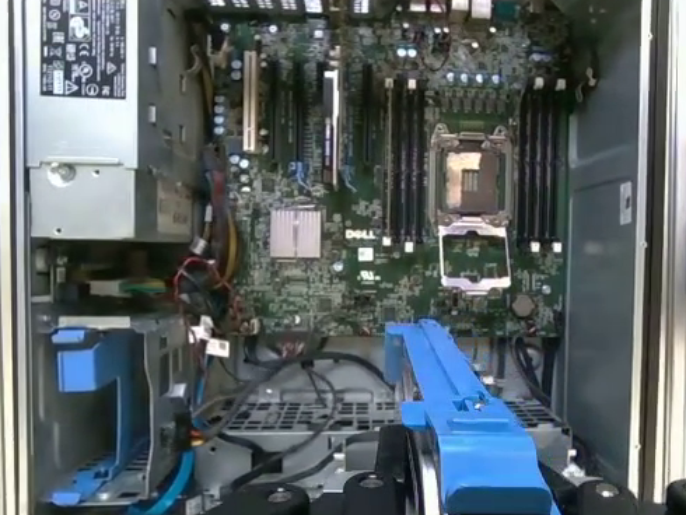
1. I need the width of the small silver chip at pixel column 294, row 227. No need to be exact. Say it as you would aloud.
Four centimetres.
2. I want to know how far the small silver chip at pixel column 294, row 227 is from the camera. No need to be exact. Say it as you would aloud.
Forty-nine centimetres.
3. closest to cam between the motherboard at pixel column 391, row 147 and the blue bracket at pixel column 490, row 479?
The blue bracket.
